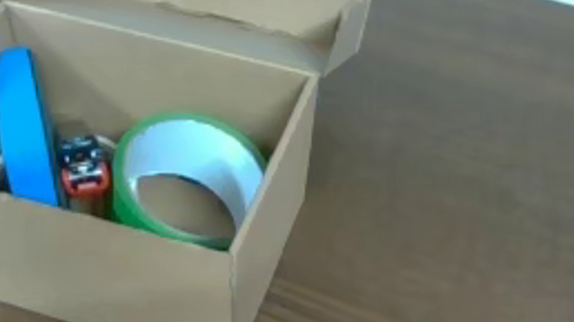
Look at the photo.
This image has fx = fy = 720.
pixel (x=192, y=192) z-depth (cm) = 44.8
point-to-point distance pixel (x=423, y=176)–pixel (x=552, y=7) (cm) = 26.0
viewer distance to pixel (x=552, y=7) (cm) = 65.2
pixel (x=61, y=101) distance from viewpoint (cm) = 47.3
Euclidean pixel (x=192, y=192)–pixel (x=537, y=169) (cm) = 23.8
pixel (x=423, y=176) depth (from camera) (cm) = 49.0
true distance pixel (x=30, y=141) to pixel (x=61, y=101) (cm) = 10.1
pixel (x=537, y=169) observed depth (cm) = 50.1
